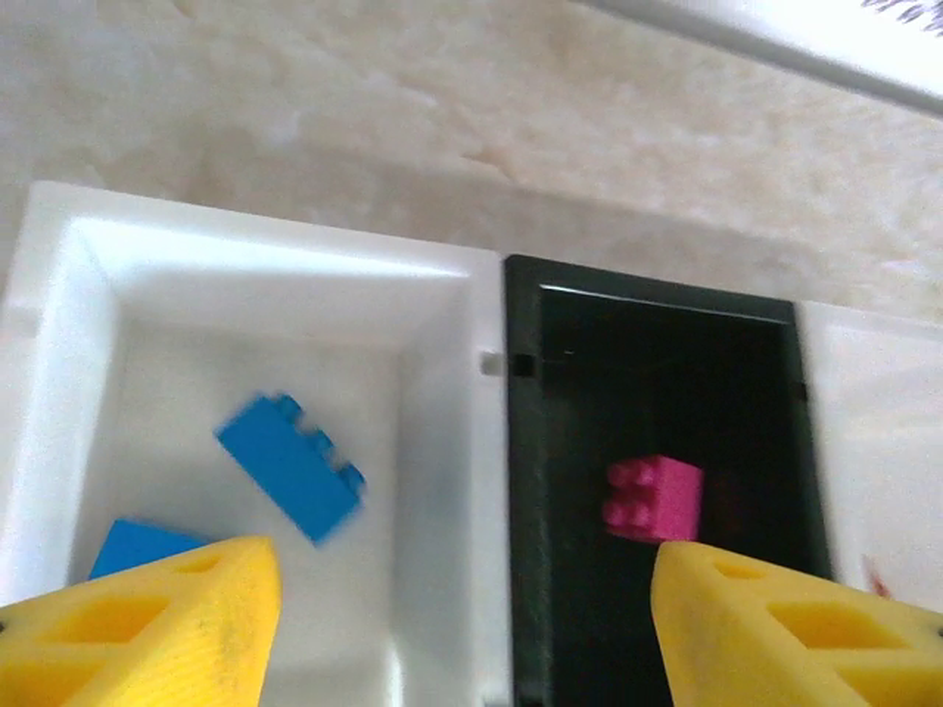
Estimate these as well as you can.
Of two statements, 'the white bin at column 152, row 312 is left of the centre' and 'the white bin at column 152, row 312 is right of the centre', which is false, the second or the first? the second
Suppose the blue brick at column 289, row 463 is pushed on its left side, camera view. Does it slide toward the pink brick at column 653, row 507? yes
Which way would a fan aimed from the pink brick at column 653, row 507 at the blue brick at column 289, row 463 push the air, left or right as seen by the camera? left
